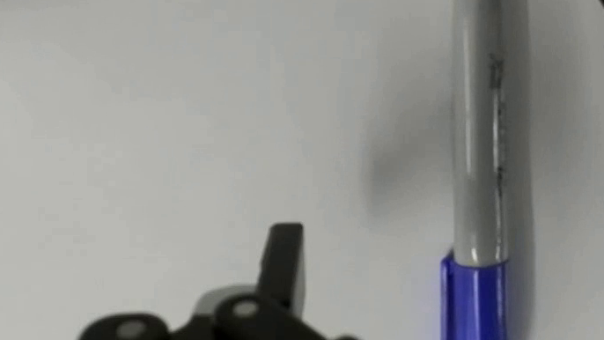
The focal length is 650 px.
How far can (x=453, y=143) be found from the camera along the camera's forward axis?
195 mm

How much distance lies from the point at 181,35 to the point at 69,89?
3.2 centimetres

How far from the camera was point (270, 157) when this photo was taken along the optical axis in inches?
7.40

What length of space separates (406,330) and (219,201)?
7.2 cm

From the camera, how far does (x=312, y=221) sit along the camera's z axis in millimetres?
192

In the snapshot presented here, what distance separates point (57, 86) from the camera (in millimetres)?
176

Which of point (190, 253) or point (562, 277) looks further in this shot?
point (562, 277)

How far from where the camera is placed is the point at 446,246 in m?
0.201

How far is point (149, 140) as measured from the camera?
182mm

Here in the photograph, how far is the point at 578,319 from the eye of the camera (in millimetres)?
213

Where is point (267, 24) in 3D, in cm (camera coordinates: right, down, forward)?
(-0.9, -4.1, 18.3)

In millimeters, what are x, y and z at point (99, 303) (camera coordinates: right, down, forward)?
(-56, 37, 186)

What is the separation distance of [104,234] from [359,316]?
79 mm

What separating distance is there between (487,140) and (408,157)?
2.5 centimetres

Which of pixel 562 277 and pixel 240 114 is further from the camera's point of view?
pixel 562 277

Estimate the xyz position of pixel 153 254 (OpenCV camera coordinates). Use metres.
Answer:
(-0.041, 0.024, 0.186)

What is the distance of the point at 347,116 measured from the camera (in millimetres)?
190

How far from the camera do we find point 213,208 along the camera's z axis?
0.187 metres

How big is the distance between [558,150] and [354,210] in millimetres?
70

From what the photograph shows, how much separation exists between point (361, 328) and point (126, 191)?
8.1 centimetres
